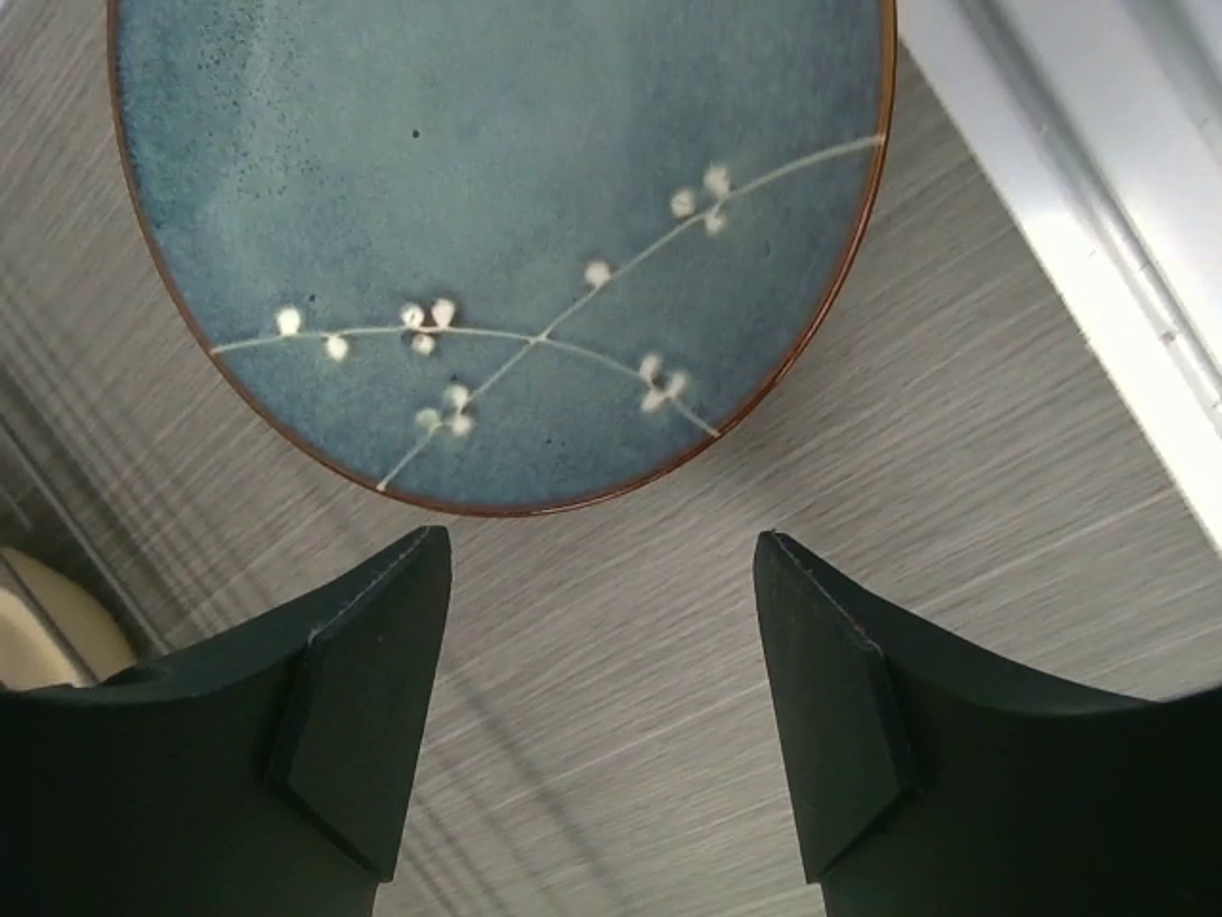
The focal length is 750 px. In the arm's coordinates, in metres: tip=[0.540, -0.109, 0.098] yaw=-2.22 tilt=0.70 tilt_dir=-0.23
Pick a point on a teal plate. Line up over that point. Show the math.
Teal plate: pixel (497, 230)
Going straight down, the gripper lands at: (665, 483)
Error right in the picture: about -0.053 m
Error up in the picture: about 0.065 m
Picture right, in the arm's axes = (cos(yaw), sin(yaw)) = (cos(-2.22), sin(-2.22)) = (-0.605, -0.797)
Picture up, in the arm's axes = (-sin(yaw), cos(yaw)) = (0.797, -0.605)
Move = error right * picture right + error up * picture up = -0.053 * (-0.605, -0.797) + 0.065 * (0.797, -0.605) = (0.084, 0.003) m
Target = tip + move = (0.540, -0.109) + (0.084, 0.003) = (0.624, -0.106) m
Distance to move = sqrt(0.084^2 + 0.003^2) = 0.084 m
Already lined up (within 0.02 m)? 0.084 >= 0.02, so no
